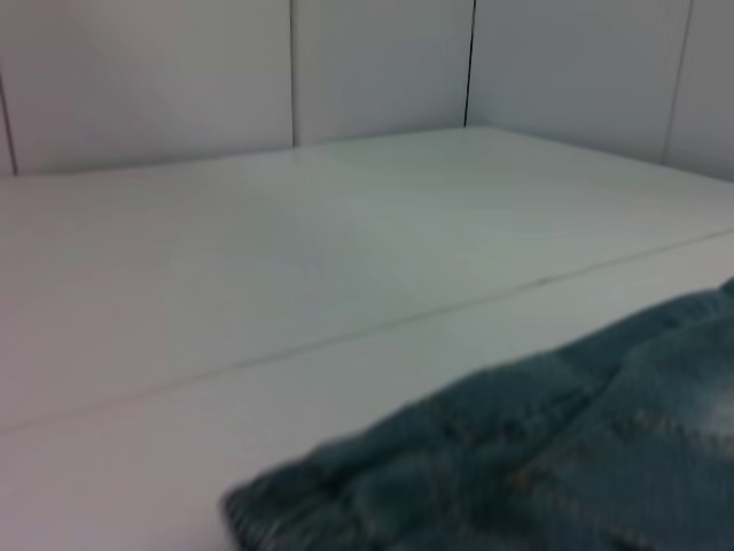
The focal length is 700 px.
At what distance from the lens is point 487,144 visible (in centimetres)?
117.1

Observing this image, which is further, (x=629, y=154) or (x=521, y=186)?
(x=629, y=154)

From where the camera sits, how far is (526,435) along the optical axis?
1.284 ft

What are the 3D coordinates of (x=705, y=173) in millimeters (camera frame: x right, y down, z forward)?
(497, -152, 1014)

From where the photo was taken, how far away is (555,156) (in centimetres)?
108.9

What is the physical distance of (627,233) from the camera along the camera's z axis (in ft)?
2.455

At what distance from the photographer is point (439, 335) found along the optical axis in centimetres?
51.6

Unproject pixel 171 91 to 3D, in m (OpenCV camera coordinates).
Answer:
(-0.255, -0.256, 0.956)

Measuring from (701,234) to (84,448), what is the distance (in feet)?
2.119

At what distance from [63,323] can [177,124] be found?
0.521 m

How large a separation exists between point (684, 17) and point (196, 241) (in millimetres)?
757

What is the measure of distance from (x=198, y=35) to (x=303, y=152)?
0.226 m

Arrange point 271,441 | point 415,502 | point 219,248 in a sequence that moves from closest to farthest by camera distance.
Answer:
point 415,502 < point 271,441 < point 219,248

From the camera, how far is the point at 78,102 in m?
0.893

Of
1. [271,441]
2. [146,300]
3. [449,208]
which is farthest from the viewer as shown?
[449,208]

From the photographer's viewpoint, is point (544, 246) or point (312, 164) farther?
point (312, 164)

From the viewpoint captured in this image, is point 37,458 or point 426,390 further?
point 426,390

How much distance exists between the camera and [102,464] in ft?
1.211

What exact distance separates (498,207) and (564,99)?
1.449 ft

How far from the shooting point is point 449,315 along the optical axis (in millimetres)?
548

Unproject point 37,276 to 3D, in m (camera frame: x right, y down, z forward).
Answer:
(-0.274, -0.003, 0.599)

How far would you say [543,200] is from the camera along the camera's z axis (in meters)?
0.859

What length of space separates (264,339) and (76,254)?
25.0 centimetres
